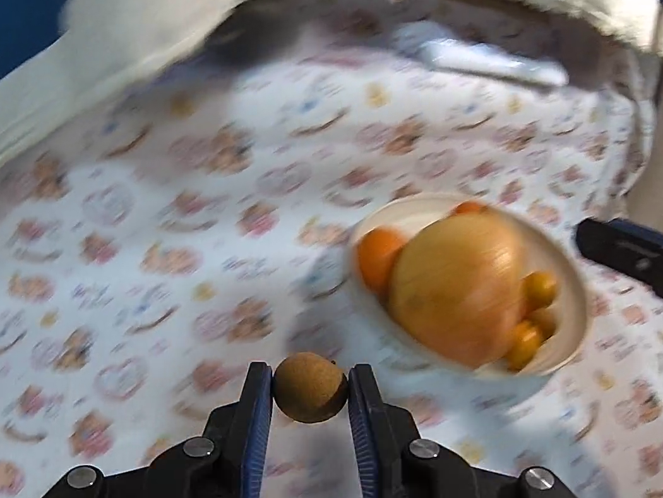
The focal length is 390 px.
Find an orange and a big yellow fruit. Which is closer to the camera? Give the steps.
Orange: pixel (379, 247), depth ≈ 25.0 cm
Big yellow fruit: pixel (456, 278), depth ≈ 18.2 cm
Comparison: 18.2 < 25.0
Answer: big yellow fruit
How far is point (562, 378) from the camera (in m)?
0.223
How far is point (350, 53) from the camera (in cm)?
27.1
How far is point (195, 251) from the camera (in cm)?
30.5
